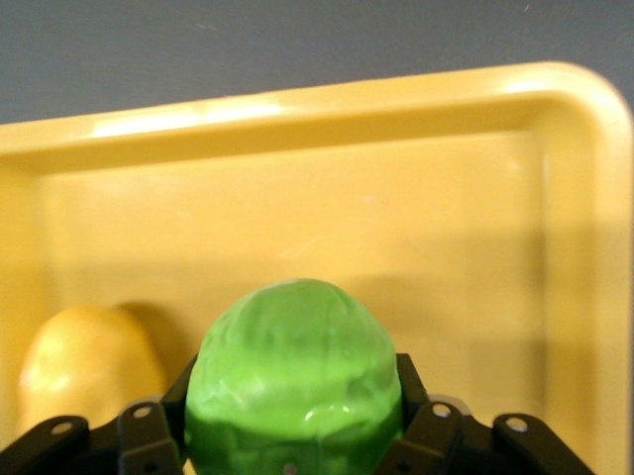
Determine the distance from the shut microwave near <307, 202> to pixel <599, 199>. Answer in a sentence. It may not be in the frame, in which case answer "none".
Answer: none
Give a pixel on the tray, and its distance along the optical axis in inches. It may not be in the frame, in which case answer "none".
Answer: <298, 110>, 6.8 inches
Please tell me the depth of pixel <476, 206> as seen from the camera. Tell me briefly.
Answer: Around 7.6 inches.
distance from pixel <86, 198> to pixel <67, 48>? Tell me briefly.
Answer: About 3.2 inches apart.
